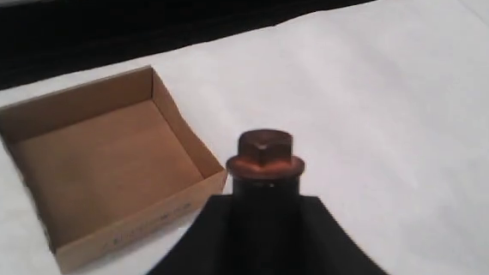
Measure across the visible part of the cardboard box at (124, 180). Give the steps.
Actual size ≈ 15.9 cm
Edge pixels: (81, 86), (148, 232)
Size in the image = sqrt((148 - 81)^2 + (232 - 86)^2) = 161 px
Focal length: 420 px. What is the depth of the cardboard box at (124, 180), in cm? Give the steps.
Depth = focal length * actual size / size in the image = 420 * 15.9 / 161 = 41.5 cm
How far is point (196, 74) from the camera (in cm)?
51.8
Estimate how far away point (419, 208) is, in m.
0.43
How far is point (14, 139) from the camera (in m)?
0.42
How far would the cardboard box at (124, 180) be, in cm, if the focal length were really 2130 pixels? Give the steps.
Depth = focal length * actual size / size in the image = 2130 * 15.9 / 161 = 210.4 cm
